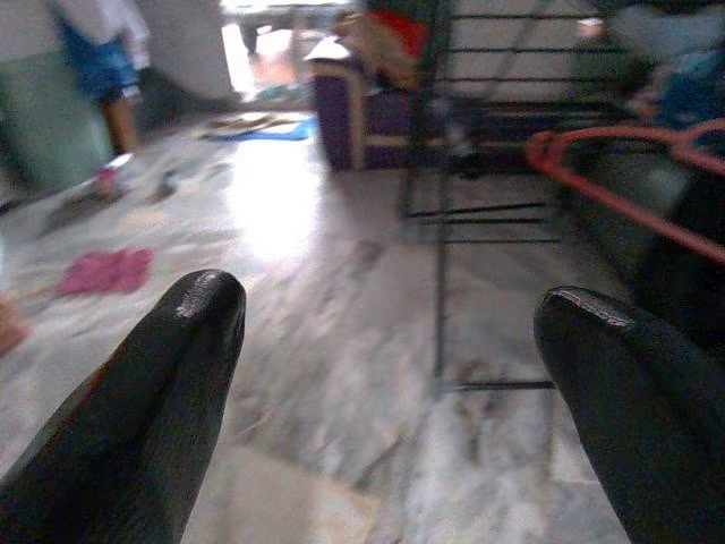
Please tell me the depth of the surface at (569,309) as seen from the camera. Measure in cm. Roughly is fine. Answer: The surface at (569,309) sits about 9 centimetres away.
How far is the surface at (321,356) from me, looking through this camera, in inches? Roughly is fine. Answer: Estimated at 44 inches.
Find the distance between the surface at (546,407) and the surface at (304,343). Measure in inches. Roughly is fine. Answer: Around 23 inches, point to point.
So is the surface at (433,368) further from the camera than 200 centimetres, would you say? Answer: no
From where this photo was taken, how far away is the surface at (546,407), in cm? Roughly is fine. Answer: The surface at (546,407) sits about 100 centimetres away.
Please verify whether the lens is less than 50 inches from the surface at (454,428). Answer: yes
